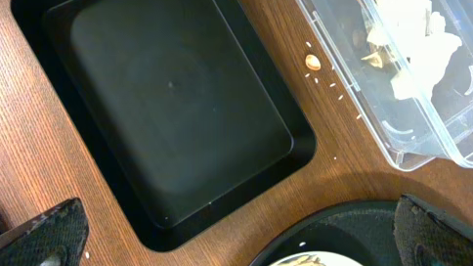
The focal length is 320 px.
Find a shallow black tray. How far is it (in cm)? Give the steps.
Pixel: (193, 126)
Edge pixels: (77, 128), (252, 28)
Span in pixels = √((252 − 77)² + (128 − 28)²) = 202 px
Real span ≈ 19.5 cm
Distance from the camera = focal length × real span / span in pixels = 320 × 19.5 / 202 = 30.9 cm
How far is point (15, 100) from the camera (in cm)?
30.2
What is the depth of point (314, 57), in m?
0.36
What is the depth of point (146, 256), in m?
0.31
